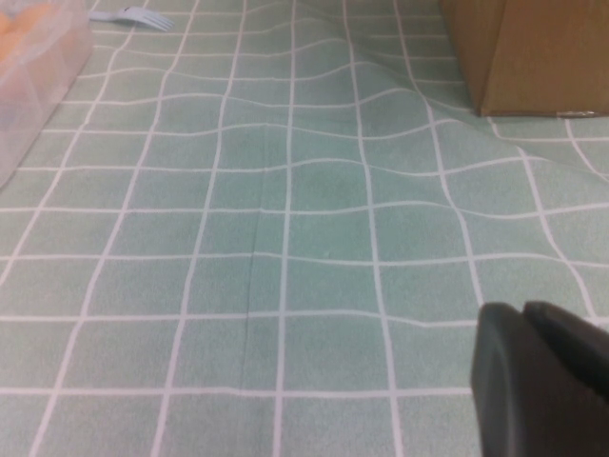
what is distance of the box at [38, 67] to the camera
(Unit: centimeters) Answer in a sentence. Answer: The box at [38, 67] appears at a camera distance of 38.8cm.
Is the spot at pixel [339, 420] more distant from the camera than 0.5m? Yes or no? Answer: No
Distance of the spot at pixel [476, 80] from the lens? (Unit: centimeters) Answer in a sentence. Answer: From the viewpoint of this photo, the spot at pixel [476, 80] is 39.5cm away.
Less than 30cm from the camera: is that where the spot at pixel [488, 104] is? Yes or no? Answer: No
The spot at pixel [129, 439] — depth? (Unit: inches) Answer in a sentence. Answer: From the viewpoint of this photo, the spot at pixel [129, 439] is 9.0in away.
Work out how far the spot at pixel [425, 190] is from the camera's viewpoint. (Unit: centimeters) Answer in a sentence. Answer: In this image, the depth of the spot at pixel [425, 190] is roughly 33.2cm.
